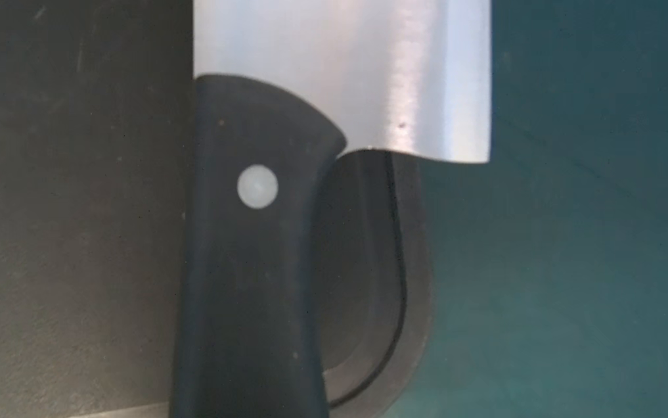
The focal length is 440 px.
1. Looking at this photo, what's the depth of the black handle seen at (249, 305), in m?
0.083m or so.
2. Distance of the surface at (220, 45) from the lens, in m?
Its depth is about 0.097m.
3. What's the distance from my viewpoint to the surface at (6, 146), in m?
The surface at (6, 146) sits about 0.120m away.
4. depth from camera for the surface at (339, 43)
Answer in m.
Roughly 0.107m.
5. which one is more distant the surface at (144, 368) or the surface at (619, 151)
The surface at (619, 151) is farther.
6. For the surface at (119, 410) and the surface at (537, 216), which is farther from the camera?
The surface at (537, 216) is more distant.
